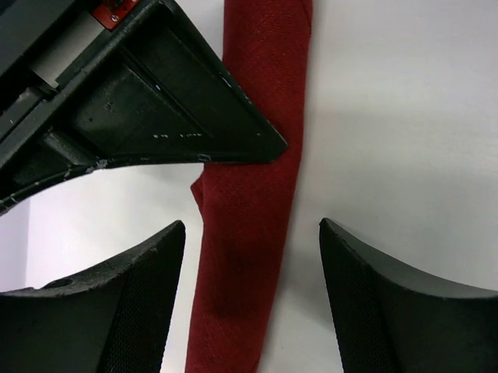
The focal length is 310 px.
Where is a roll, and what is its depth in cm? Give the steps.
Pixel: (249, 233)
Endpoints: (199, 177), (293, 194)
Size in the image = √((293 - 199)² + (194 - 177)²) = 96 px
Physical size ≈ 5.0 cm
Distance from the camera = focal length × physical size / size in the image = 310 × 5.0 / 96 = 16.1 cm
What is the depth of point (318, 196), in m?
0.154
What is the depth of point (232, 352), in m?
0.158
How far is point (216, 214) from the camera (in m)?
0.154
